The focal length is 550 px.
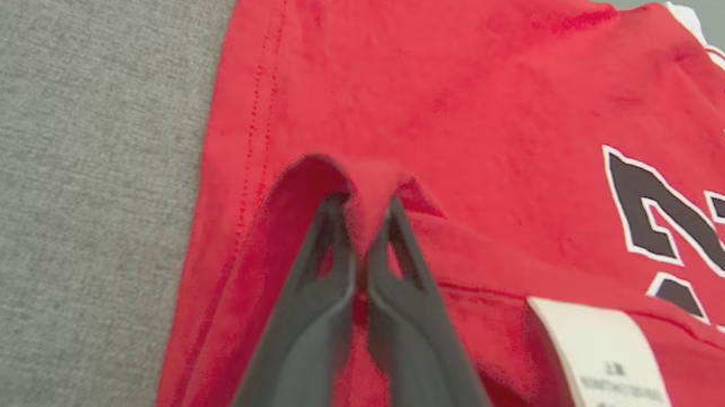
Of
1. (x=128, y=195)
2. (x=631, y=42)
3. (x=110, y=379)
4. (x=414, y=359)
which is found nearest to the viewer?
(x=414, y=359)

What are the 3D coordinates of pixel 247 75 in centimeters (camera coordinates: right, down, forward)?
(-3.4, -3.9, 16.2)

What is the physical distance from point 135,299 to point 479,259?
0.270ft

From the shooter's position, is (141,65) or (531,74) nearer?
(141,65)

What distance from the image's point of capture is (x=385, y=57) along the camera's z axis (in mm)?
195

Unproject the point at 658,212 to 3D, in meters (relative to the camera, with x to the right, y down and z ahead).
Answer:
(0.108, 0.003, 0.203)

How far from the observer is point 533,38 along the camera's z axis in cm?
23.8

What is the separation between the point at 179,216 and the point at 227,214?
0.038 feet

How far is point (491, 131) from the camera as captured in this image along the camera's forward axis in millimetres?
194

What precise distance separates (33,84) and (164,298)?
0.216 ft

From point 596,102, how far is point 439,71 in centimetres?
7.2

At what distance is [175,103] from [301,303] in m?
0.090

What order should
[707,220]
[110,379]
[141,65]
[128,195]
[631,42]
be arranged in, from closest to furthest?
1. [110,379]
2. [128,195]
3. [141,65]
4. [707,220]
5. [631,42]

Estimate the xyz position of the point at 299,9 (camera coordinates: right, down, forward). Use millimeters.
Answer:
(-23, -70, 194)

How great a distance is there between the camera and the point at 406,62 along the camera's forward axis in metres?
0.197

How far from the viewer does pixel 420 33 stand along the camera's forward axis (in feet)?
0.687

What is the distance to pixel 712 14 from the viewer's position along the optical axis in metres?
0.681

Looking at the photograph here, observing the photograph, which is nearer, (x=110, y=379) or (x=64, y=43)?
(x=110, y=379)

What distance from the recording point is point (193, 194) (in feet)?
0.445

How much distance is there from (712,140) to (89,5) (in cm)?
25.7

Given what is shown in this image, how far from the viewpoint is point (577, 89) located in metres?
0.224

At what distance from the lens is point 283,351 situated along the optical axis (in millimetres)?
72

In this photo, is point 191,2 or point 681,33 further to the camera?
point 681,33
